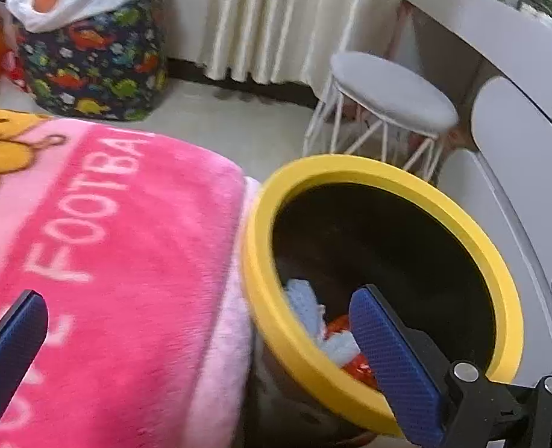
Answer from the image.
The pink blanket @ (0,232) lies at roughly 8.8 in from the camera.
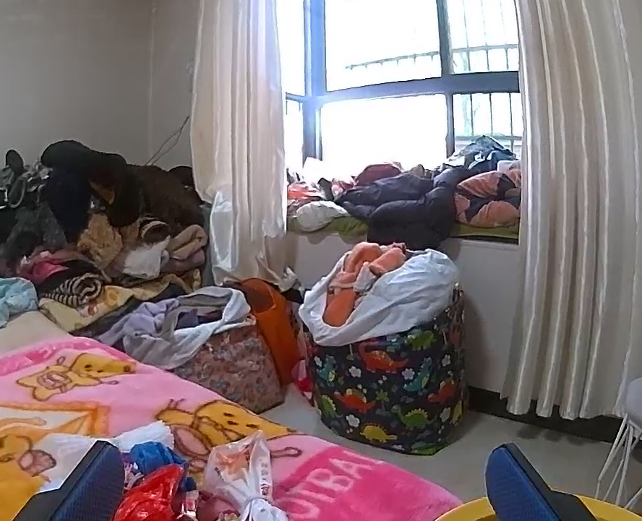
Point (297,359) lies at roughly 73.4 in from the camera.
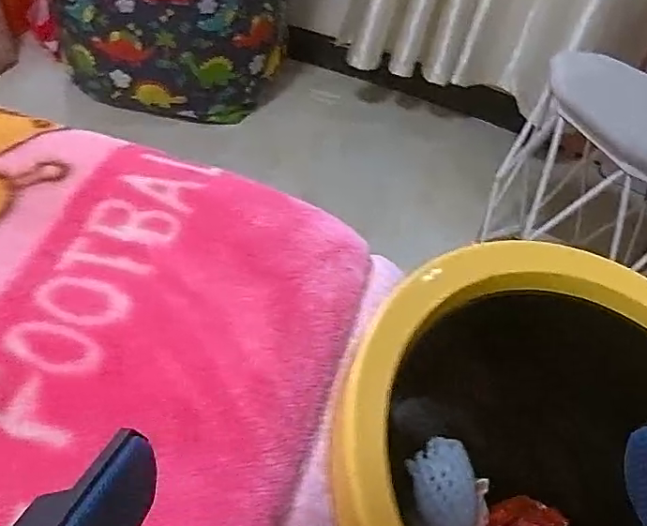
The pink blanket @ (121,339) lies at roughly 9.6 in from the camera.
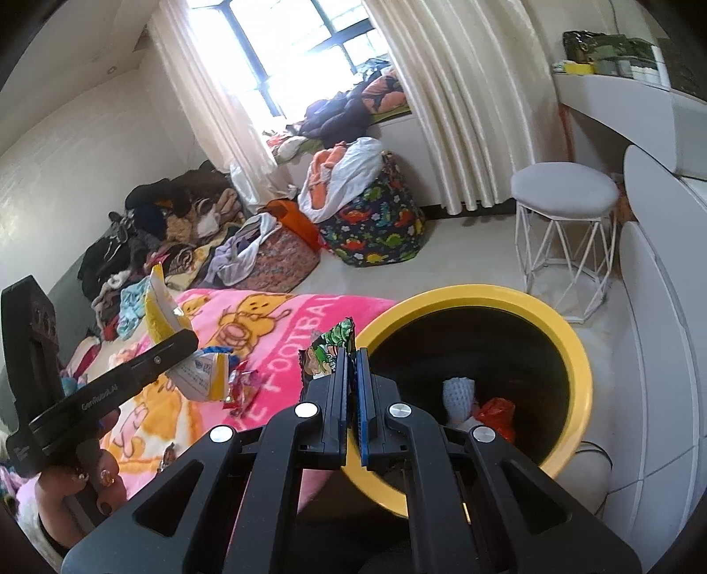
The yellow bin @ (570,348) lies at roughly 7.7 in from the camera.
